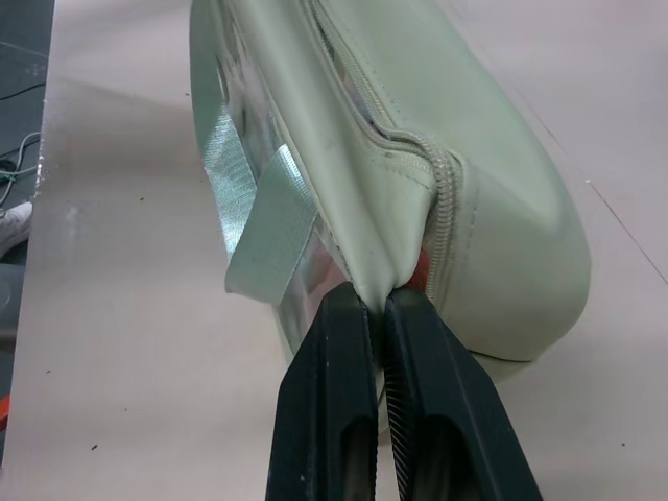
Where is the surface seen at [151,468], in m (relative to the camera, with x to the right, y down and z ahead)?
(-0.085, 0.106, 0.195)

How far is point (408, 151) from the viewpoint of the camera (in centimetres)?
9.5

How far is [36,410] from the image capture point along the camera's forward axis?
0.207 meters

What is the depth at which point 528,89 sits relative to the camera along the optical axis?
0.339 metres

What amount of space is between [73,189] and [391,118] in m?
0.252

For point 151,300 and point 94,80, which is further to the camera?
point 94,80

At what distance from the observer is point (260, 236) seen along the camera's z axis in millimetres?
136

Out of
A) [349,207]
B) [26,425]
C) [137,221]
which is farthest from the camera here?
[137,221]

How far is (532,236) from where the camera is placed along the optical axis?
0.354 feet

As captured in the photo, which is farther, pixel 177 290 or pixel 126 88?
pixel 126 88

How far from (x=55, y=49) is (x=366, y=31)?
36.1cm

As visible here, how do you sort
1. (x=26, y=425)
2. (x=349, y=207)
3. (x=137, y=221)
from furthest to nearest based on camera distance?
(x=137, y=221)
(x=26, y=425)
(x=349, y=207)

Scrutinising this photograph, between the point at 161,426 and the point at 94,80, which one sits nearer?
the point at 161,426

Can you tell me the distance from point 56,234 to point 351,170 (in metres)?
0.245

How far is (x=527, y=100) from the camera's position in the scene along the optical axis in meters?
0.332

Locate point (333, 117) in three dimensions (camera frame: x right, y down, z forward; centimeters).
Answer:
(0.1, -3.0, 9.4)

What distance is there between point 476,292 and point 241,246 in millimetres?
80

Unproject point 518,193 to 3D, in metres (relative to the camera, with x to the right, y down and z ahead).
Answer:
(0.049, -0.014, 0.107)

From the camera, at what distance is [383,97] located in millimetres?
116

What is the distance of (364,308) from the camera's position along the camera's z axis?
3.18 inches

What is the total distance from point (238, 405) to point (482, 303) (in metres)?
0.147

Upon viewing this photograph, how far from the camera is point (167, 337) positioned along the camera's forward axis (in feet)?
0.743
